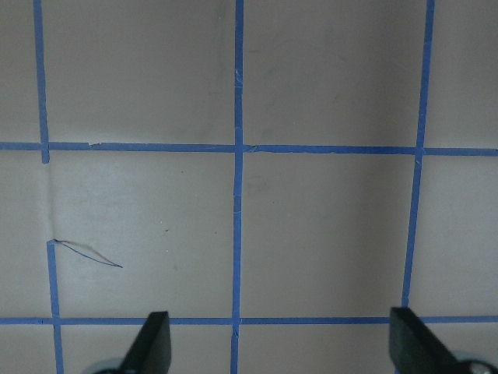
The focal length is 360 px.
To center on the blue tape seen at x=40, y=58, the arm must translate left.
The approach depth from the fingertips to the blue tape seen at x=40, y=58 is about 300 mm.
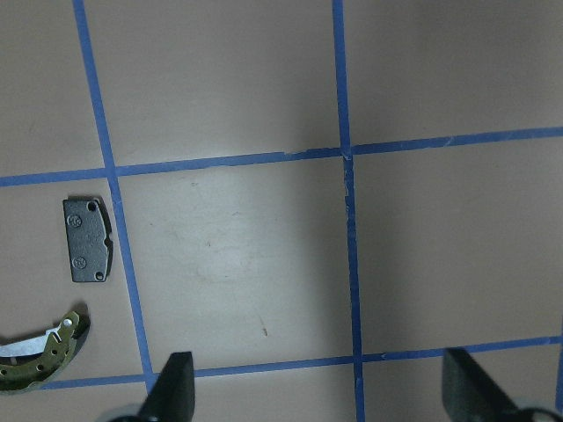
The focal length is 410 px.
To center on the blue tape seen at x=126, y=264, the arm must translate left.
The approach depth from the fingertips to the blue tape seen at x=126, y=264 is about 274 mm.
